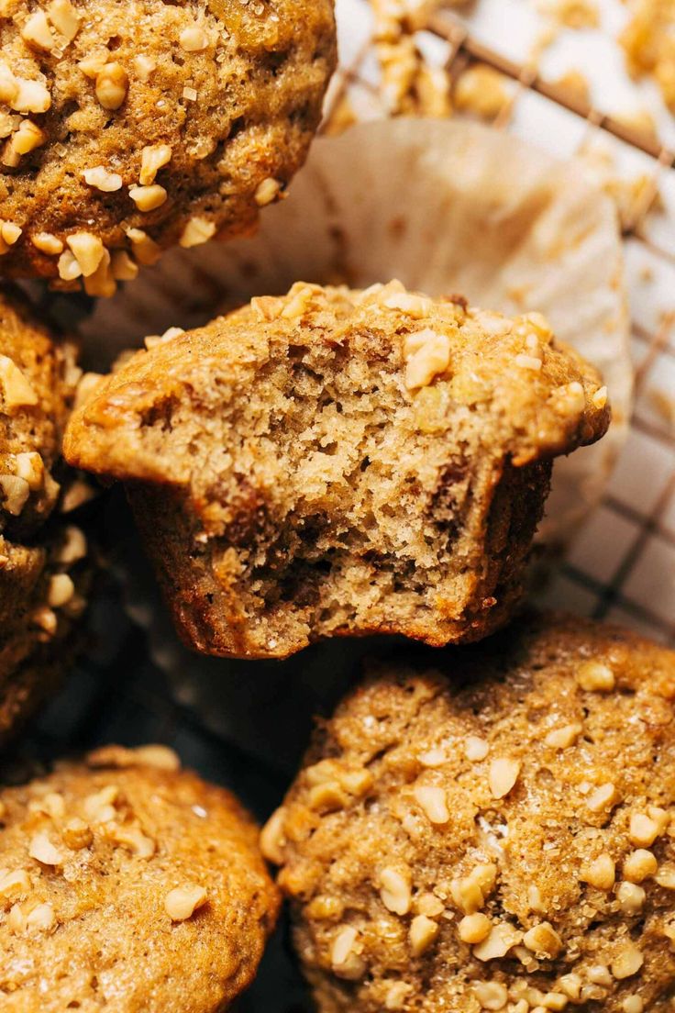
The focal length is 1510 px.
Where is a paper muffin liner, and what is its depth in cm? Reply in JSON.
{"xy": [434, 250], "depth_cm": 24.1}
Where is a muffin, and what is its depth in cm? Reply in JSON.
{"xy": [340, 465], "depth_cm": 19.0}
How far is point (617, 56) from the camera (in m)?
0.267
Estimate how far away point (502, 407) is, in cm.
18.1
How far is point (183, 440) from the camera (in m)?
0.182
